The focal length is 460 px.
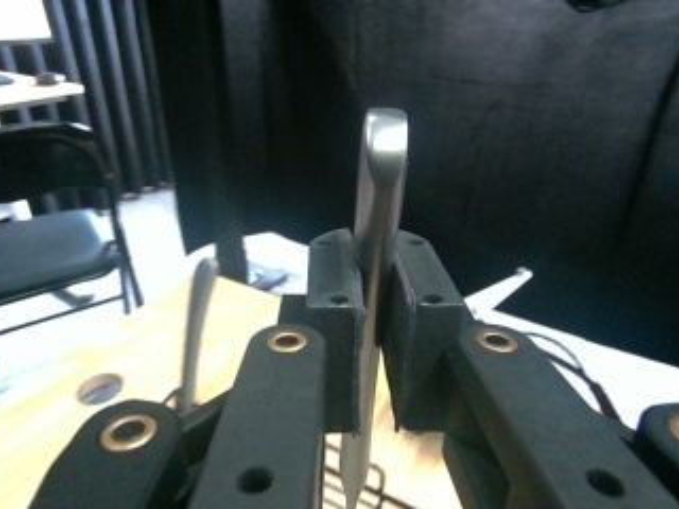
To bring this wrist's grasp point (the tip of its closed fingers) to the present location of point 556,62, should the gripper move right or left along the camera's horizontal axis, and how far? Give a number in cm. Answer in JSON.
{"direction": "right", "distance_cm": 47.9}

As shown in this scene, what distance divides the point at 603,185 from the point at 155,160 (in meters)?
2.157

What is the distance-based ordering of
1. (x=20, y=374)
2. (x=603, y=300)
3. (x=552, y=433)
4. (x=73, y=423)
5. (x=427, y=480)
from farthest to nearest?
(x=20, y=374) > (x=603, y=300) > (x=73, y=423) > (x=427, y=480) > (x=552, y=433)

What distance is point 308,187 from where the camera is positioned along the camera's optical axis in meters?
1.586

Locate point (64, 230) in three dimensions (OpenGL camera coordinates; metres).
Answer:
(-0.729, 0.065, -1.189)

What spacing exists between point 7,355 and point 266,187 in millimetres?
997

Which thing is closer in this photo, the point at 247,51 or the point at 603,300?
the point at 603,300

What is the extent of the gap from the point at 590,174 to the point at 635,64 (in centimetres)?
24.1

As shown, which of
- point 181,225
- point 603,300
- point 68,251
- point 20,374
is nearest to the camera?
point 68,251

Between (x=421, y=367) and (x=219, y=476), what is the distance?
4.2 cm

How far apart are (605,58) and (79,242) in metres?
1.288

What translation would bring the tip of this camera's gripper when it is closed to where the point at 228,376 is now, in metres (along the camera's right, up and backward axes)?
(-0.133, -0.132, -0.407)

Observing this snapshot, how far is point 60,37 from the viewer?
192.3 centimetres

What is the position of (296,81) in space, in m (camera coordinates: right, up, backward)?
(-0.138, 0.540, -1.434)

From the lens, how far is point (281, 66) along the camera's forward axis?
4.723ft

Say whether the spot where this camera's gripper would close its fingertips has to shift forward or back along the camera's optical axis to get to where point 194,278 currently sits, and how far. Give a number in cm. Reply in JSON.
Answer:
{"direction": "forward", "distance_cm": 21.1}

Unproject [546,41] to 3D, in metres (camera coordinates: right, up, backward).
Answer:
(0.460, 0.476, -1.040)

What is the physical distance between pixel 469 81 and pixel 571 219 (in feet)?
1.387

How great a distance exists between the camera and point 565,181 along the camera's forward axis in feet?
3.675

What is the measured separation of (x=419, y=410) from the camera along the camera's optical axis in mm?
84

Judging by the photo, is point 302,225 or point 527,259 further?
point 302,225

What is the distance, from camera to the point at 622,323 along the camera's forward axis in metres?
1.196

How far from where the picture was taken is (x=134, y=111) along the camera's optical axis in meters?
2.314

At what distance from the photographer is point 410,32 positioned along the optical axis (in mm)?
1189

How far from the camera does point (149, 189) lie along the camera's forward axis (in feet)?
8.218

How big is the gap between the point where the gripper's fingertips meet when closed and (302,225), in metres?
1.576
